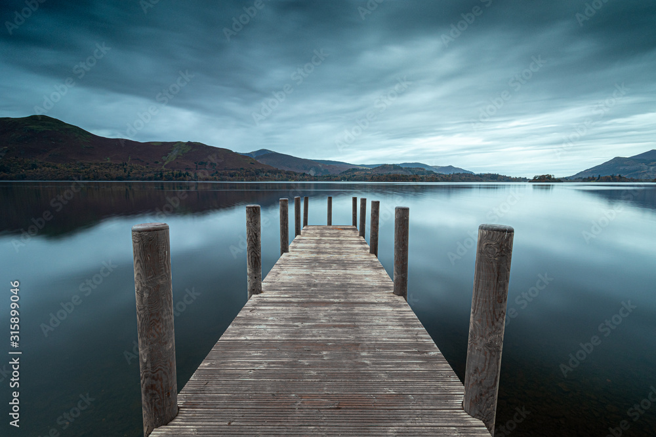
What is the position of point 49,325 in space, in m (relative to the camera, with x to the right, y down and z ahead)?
(-7.09, 2.74, 6.77)

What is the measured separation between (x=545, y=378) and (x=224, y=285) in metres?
8.98

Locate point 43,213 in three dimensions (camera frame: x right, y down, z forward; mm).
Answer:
(-27047, -437, 25312)

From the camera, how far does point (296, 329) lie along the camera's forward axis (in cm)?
411

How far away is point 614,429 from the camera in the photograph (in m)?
3.87

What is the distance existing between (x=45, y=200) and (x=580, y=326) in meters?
52.6

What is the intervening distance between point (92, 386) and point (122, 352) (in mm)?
990

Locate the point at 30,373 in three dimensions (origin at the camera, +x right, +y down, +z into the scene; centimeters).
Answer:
(-562, 293, 502)

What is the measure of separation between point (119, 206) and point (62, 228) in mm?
14920

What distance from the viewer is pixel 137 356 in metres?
5.64

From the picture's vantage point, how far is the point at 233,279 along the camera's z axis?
1012cm

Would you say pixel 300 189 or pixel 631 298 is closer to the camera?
pixel 631 298

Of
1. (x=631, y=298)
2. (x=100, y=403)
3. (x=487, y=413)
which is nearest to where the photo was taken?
(x=487, y=413)

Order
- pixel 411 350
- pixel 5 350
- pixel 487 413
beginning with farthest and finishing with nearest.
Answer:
pixel 5 350, pixel 411 350, pixel 487 413

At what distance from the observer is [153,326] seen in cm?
226

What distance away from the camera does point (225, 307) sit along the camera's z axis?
7.86 meters

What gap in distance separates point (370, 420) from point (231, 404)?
136 cm

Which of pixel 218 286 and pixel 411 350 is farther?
pixel 218 286

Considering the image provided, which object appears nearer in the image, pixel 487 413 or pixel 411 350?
pixel 487 413

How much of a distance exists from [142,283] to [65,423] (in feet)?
12.7

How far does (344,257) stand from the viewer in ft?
27.6

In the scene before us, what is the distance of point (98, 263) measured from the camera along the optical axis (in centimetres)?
1191

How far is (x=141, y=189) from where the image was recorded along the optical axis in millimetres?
66688
